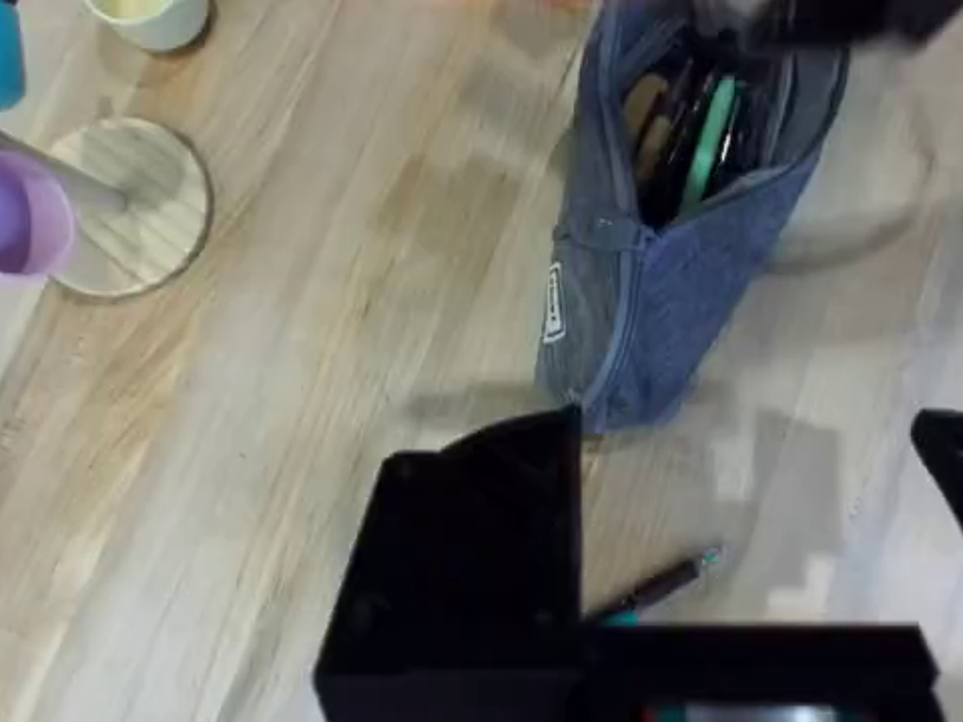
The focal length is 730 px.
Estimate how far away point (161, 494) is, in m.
0.390
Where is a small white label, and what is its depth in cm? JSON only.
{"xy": [556, 329], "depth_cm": 35.6}
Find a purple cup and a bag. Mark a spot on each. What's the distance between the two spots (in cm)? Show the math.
Purple cup: pixel (13, 221), depth ≈ 33.3 cm
Bag: pixel (645, 289), depth ≈ 32.0 cm
Difference in the image plane ≈ 28.9 cm
Depth difference = 33.3 - 32.0 = 1.3 cm
Straight-line distance = sqrt(difference in the image plane^2 + depth difference^2) = sqrt(28.9^2 + 1.3^2) = 28.9 cm
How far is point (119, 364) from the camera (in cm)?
39.8
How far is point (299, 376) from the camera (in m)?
0.397
